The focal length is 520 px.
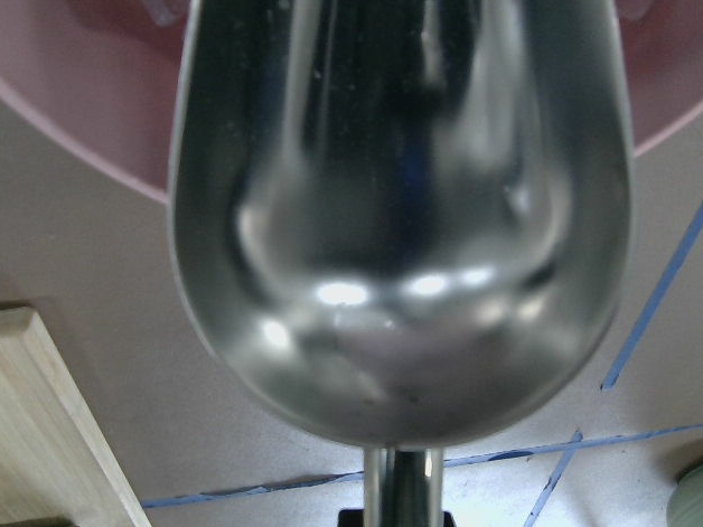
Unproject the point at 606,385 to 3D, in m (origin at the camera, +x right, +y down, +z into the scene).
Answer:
(0.188, 0.090, 0.383)

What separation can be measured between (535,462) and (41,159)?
415 mm

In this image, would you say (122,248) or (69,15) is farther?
(122,248)

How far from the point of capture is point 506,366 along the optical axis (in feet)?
0.342

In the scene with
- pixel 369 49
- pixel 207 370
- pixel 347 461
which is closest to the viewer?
pixel 369 49

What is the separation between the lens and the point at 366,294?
0.319 ft

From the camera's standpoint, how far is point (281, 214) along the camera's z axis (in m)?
0.096

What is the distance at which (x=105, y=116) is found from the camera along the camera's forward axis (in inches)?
4.73

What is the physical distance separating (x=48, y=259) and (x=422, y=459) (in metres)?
0.196

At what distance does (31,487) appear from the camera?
0.980ft

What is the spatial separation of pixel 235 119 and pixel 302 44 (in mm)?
18

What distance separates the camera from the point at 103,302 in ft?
0.819

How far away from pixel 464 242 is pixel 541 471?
41.9cm

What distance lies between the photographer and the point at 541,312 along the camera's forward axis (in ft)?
0.341

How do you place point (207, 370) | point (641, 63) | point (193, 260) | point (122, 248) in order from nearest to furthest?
point (193, 260)
point (641, 63)
point (122, 248)
point (207, 370)

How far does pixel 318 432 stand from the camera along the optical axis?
11.2 cm

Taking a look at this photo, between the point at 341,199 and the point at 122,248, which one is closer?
the point at 341,199

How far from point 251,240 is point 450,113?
0.142 feet

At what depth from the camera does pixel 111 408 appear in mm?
295

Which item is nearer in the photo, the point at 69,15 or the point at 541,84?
the point at 541,84

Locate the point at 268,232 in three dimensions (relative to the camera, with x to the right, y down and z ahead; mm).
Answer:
(-16, -6, 97)

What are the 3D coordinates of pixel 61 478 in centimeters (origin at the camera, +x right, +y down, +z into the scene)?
(-16.8, 12.5, 29.9)

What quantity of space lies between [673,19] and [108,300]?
0.245 m
